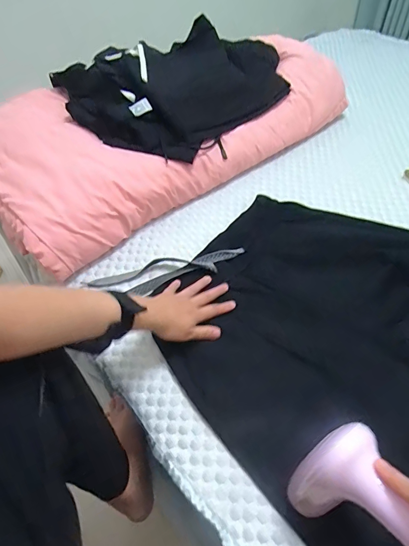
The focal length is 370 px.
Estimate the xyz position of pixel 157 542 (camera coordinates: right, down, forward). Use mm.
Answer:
(-124, 715, 983)

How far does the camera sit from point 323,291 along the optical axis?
22.84 inches

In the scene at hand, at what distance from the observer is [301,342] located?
550 millimetres

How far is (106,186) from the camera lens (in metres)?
0.67

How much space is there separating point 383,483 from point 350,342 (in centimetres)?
24.0

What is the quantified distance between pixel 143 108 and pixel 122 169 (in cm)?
15.5

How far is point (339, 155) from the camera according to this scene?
0.89 metres

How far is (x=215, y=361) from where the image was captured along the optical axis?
548 mm

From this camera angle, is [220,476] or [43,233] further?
[43,233]

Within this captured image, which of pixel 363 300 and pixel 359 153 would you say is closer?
pixel 363 300

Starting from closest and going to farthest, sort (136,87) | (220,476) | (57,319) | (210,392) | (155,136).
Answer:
(57,319) < (220,476) < (210,392) < (155,136) < (136,87)

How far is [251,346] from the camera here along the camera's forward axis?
1.814 ft

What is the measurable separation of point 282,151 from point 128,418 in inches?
26.93

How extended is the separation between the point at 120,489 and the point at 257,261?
0.41 m

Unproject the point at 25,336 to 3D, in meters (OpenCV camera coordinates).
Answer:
(-0.164, 0.058, 0.339)

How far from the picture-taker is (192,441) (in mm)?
480

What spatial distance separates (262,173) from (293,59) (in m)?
0.30

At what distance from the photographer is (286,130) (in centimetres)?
86.7

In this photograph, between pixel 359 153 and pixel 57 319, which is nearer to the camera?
pixel 57 319

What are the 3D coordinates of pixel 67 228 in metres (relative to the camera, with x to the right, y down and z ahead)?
(-0.236, -0.077, 0.641)

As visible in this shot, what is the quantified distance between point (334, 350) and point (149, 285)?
32.0 centimetres

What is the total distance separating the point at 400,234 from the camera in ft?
2.26

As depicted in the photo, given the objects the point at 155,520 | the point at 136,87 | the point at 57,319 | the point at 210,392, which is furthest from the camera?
the point at 155,520
